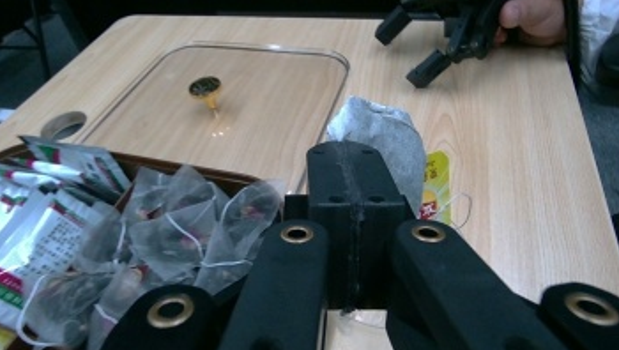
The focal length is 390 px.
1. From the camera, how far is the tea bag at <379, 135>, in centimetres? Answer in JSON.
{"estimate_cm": 16.2}
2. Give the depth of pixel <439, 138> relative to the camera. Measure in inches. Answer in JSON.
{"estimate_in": 13.6}
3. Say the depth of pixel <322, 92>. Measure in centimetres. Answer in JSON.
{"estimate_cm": 40.8}
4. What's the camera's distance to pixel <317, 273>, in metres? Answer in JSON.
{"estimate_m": 0.067}
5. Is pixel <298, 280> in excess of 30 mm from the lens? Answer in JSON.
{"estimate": true}
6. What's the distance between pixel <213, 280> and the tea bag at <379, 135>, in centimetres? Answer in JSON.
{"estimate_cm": 11.9}
